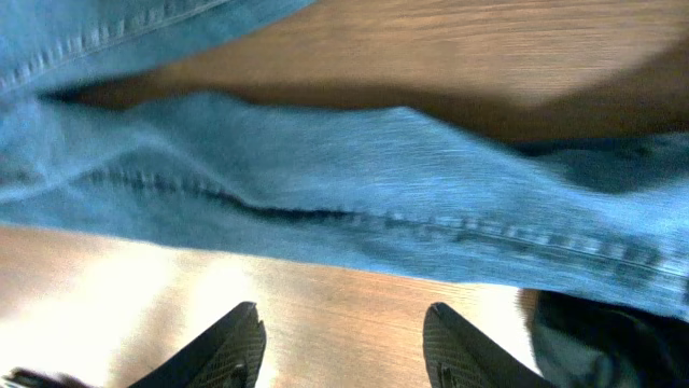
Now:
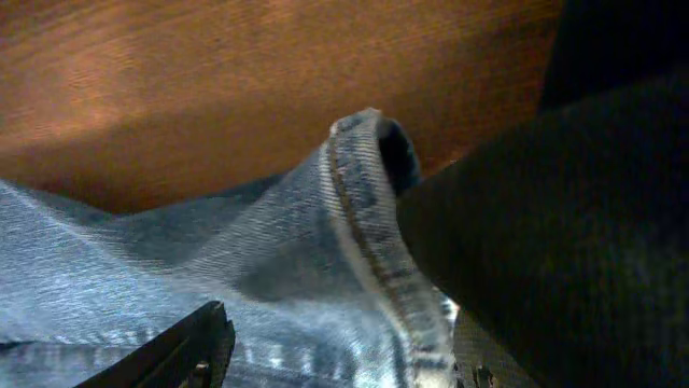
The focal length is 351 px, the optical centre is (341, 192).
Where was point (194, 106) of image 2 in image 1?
[562, 95]
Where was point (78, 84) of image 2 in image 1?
[467, 59]
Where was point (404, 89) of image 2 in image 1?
out of view
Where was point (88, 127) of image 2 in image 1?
[464, 90]
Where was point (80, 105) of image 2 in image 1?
[463, 73]
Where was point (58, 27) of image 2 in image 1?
[467, 14]
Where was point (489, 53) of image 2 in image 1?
out of view
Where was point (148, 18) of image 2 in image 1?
[550, 26]
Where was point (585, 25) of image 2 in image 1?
out of view
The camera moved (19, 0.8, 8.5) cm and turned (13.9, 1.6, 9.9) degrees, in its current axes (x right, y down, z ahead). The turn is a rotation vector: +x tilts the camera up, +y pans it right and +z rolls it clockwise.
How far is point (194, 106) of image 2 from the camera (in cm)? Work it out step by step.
Match in image 1: (562, 95)
Lens distortion: small
With the camera's turn undone = (562, 95) rotated by (-13.9, -1.6, -9.9) degrees = (527, 150)
Shift in x = 527 - 194 = 333 px
Pixels from centre = 527 - 341 = 186 px
Depth = (focal length * move right - pixels from centre * move ahead) / shift = (351 * 19 - 186 * 8.5) / 333 = (6669 - 1581) / 333 = 5088 / 333 = 15.3 cm
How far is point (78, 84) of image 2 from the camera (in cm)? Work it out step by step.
Match in image 1: (467, 59)
Lens distortion: small
With the camera's turn undone = (467, 59) rotated by (-13.9, -1.6, -9.9) degrees = (433, 133)
Shift in x = 433 - 78 = 355 px
Pixels from centre = 433 - 341 = 92 px
Depth = (focal length * move right - pixels from centre * move ahead) / shift = (351 * 19 - 92 * 8.5) / 355 = (6669 - 782) / 355 = 5887 / 355 = 16.6 cm
